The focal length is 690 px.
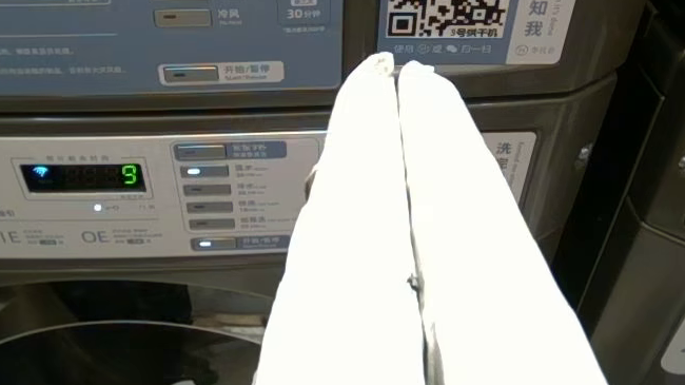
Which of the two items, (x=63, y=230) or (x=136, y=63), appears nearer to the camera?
(x=136, y=63)

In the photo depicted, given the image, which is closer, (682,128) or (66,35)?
(66,35)

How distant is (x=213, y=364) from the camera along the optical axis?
1.954ft

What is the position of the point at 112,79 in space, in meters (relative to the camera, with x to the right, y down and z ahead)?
(-0.118, -0.058, 0.352)

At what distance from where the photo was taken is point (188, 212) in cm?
42.7

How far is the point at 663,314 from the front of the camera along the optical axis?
54.6 centimetres

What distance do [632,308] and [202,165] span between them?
1.187 ft

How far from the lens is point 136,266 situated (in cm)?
46.1

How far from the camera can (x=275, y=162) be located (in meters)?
0.403

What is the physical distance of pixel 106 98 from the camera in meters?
0.362

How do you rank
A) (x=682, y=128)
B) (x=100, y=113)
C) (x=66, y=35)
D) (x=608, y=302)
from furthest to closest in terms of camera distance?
(x=608, y=302), (x=682, y=128), (x=100, y=113), (x=66, y=35)

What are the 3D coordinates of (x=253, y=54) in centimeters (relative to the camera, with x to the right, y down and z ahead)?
(-4.5, -7.0, 34.6)

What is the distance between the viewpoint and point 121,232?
437 mm

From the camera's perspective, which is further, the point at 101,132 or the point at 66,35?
the point at 101,132

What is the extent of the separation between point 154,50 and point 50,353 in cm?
34.4

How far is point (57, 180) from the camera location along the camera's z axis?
0.404 metres

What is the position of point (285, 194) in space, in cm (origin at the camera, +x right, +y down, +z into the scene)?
(-3.4, 0.0, 42.4)

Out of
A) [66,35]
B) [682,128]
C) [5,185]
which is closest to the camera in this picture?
[66,35]

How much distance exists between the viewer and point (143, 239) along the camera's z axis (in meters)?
0.443

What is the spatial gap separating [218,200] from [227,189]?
0.011 meters

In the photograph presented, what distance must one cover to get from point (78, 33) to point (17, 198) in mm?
134

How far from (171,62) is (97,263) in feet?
0.570

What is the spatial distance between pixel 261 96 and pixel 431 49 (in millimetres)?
92
